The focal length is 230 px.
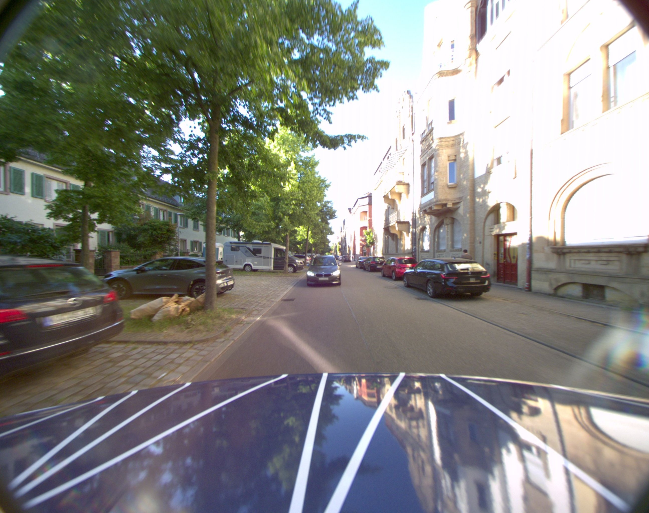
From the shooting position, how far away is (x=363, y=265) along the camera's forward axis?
26.1 metres

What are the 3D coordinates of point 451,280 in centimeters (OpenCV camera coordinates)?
(415, 70, 752)

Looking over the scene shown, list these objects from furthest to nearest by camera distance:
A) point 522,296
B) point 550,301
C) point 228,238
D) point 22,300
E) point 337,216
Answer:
point 228,238, point 337,216, point 522,296, point 550,301, point 22,300

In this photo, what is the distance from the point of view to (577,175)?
7.00 m

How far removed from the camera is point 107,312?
129 inches

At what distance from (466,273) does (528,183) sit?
4.78 m

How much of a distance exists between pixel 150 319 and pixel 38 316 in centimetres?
254

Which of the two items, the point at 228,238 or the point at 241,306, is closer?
the point at 241,306

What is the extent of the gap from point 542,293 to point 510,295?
912 millimetres

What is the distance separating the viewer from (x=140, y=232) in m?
16.1

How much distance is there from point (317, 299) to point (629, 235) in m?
9.06

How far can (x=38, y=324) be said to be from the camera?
2.47m

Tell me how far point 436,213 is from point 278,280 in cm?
1110

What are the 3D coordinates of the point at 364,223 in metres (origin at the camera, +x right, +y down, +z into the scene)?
(8.99, -8.12, 52.59)

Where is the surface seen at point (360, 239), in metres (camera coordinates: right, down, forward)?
(8.23, -4.67, 53.34)

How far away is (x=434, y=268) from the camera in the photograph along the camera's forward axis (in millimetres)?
8530

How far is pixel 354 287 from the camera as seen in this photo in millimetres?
11711

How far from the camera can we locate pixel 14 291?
2527 millimetres

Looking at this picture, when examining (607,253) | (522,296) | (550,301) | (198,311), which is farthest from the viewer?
(522,296)

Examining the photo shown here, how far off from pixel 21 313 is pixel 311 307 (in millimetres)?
5882

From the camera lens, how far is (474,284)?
293 inches

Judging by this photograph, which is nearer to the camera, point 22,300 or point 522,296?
point 22,300

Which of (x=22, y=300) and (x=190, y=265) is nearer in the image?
(x=22, y=300)
